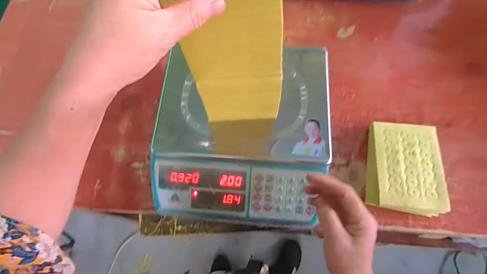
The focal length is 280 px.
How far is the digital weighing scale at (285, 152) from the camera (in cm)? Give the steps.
Opposite edges: (285, 46), (285, 226)
True size ≈ 33.2 cm
Size in the image = 226 - 46 = 180 px
Distance = focal length * true size / size in the image = 280 * 33.2 / 180 = 51.6 cm
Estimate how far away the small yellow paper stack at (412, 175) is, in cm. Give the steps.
Opposite edges: (407, 123), (407, 212)
True size ≈ 16.8 cm
Size in the image = 212 - 123 = 89 px
Distance = focal length * true size / size in the image = 280 * 16.8 / 89 = 52.9 cm
